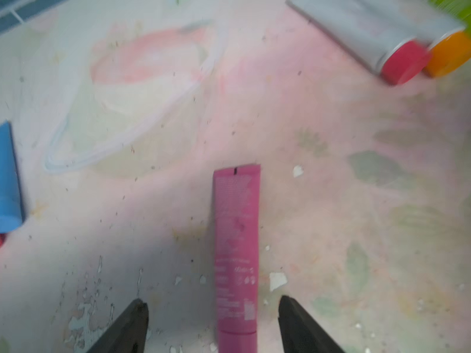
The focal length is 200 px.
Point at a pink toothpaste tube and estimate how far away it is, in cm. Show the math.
Pixel: (235, 181)
Opposite edges: (215, 258), (258, 258)
Size in the image = 258 - 215 = 43 px
Physical size ≈ 3.6 cm
Distance from the camera = focal length · physical size / size in the image = 200 · 3.6 / 43 = 16.7 cm
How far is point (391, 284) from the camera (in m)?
0.150
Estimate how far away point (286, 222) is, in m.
0.175
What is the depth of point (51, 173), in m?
0.233
